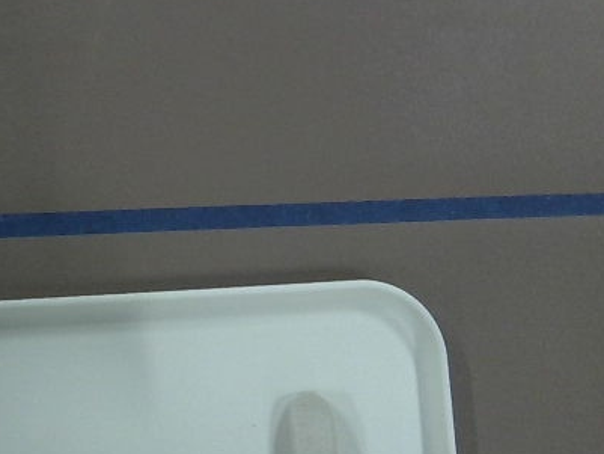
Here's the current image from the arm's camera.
The spot at (308, 415) lies at roughly 27.8cm from the camera.
Relative to the camera, the spot at (469, 429) sits at a depth of 29.3cm.
The z-distance from the camera to the spot at (45, 133) is 28.9cm.
The segment joining the spot at (503, 153) and the spot at (469, 429) has a length of 12.0cm.
Relative to the camera, the spot at (503, 153) sits at a depth of 31.9cm.
